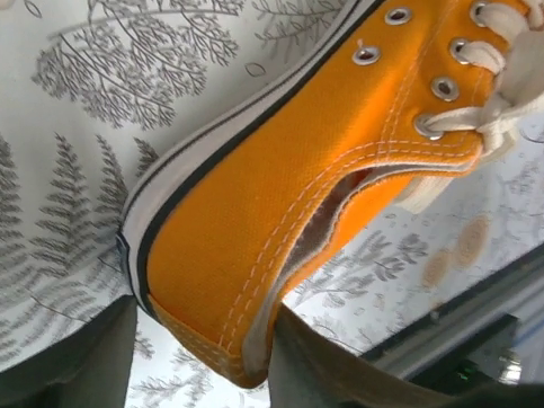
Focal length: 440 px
| the orange shoe at (428, 69) lateral offset from jaws | 0.072 meters to the right |
| the orange shoe at (428, 69) forward separation from the jaw tips along the tool axis | 0.046 meters |
